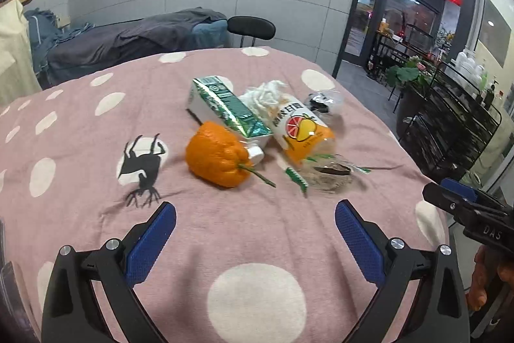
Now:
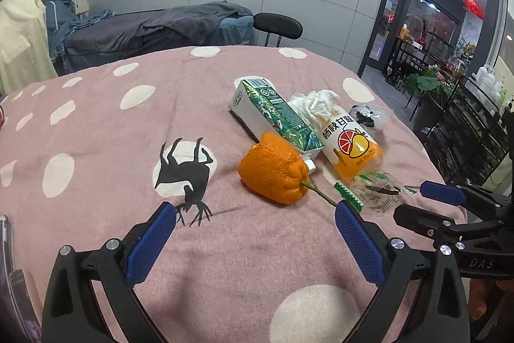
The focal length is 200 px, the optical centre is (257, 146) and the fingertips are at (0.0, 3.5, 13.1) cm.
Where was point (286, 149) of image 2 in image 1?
[223, 135]
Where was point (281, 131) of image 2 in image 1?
[227, 122]
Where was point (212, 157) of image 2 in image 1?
[165, 149]
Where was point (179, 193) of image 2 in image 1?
[134, 180]
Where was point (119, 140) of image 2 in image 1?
[92, 142]
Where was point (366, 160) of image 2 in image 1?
[313, 142]
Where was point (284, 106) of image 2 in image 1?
[232, 99]
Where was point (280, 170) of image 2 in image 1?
[215, 153]
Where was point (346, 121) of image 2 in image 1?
[295, 108]
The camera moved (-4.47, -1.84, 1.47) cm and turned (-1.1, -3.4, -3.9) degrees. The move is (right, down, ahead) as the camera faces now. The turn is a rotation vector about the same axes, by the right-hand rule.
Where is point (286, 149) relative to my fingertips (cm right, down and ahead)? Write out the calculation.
Match in image 1: (223, 135)
Lens distortion: small
Corrected for the turn = (223, 135) rotated by (1.1, 3.4, 3.9) degrees = (236, 129)
Disparity in x = 236 - 286 = -50 px
Pixels from centre = 236 - 257 = -21 px
Depth = (focal length · move right - pixels from centre · move ahead) / disparity = (200 · (-4.47) - (-21) · 1.47) / (-50) = (-894 - (-30.87)) / (-50) = -863.13 / (-50) = 17.3 cm
Right of the camera = (x - centre x) · depth / focal length = (286 - 257) · 17.3 / 200 = 2.5 cm
Down from the camera = (y - centre y) · depth / focal length = (149 - 146) · 17.3 / 200 = 0.3 cm
Offset = (right, down, depth) - fingertips = (2.5, 0.3, 17.3) - (0.0, 3.5, 13.1) = (2.5, -3.2, 4.2) cm
If I closed now, would that point be between the fingertips? no
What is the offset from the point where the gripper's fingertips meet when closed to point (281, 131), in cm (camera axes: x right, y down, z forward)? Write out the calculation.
Match in image 1: (227, 122)
Lens distortion: small
Corrected for the turn = (227, 122) rotated by (1.1, 3.4, 3.9) degrees = (241, 117)
Disparity in x = 241 - 281 = -40 px
Pixels from centre = 241 - 257 = -16 px
Depth = (focal length · move right - pixels from centre · move ahead) / disparity = (200 · (-4.47) - (-16) · 1.47) / (-40) = (-894 - (-23.52)) / (-40) = -870.48 / (-40) = 21.8 cm
Right of the camera = (x - centre x) · depth / focal length = (281 - 257) · 21.8 / 200 = 2.6 cm
Down from the camera = (y - centre y) · depth / focal length = (131 - 146) · 21.8 / 200 = -1.6 cm
Offset = (right, down, depth) - fingertips = (2.6, -1.6, 21.8) - (0.0, 3.5, 13.1) = (2.6, -5.1, 8.7) cm
If I closed now, would that point be between the fingertips? no
